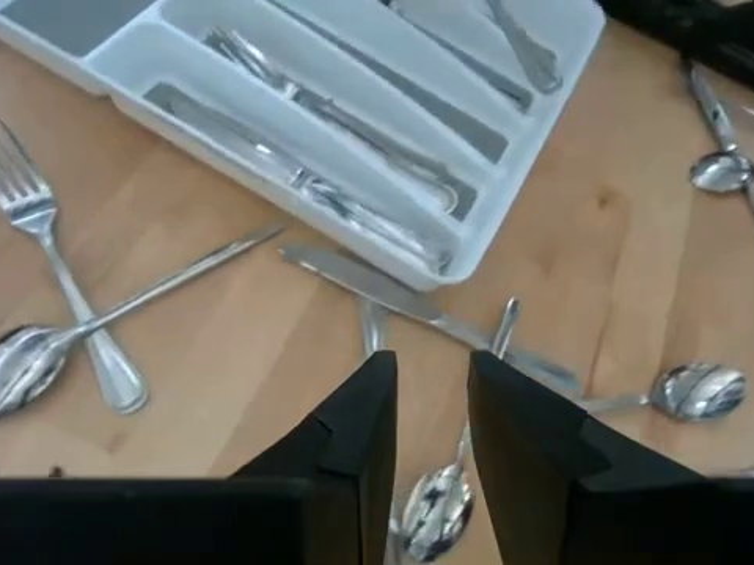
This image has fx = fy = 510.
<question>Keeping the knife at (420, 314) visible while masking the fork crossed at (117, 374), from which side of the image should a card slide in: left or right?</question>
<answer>Left</answer>
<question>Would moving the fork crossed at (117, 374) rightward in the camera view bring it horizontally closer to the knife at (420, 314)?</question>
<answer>Yes</answer>
